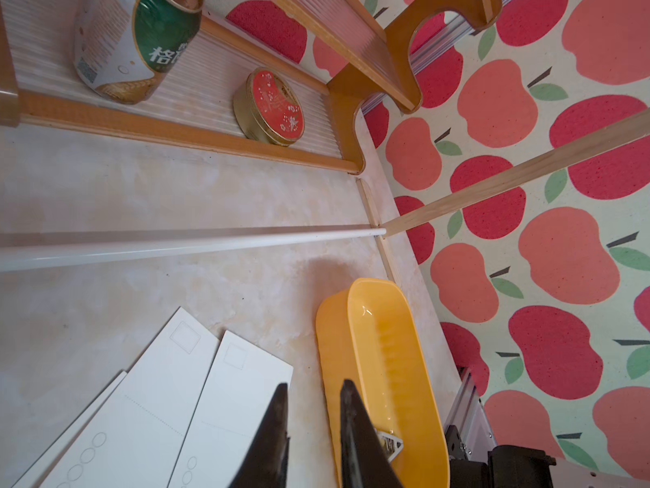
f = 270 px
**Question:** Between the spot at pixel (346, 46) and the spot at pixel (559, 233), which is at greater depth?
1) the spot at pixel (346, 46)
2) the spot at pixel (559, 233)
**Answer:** 2)

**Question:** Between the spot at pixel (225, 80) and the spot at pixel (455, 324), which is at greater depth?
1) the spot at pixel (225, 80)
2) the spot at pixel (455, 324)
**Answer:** 2)

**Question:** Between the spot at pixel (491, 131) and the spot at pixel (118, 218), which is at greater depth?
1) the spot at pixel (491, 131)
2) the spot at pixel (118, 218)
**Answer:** 1)

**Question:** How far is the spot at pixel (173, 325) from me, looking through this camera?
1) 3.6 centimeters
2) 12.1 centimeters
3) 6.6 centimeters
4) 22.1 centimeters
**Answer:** 4)

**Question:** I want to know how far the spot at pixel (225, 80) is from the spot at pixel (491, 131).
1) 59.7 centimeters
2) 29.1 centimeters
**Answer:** 1)

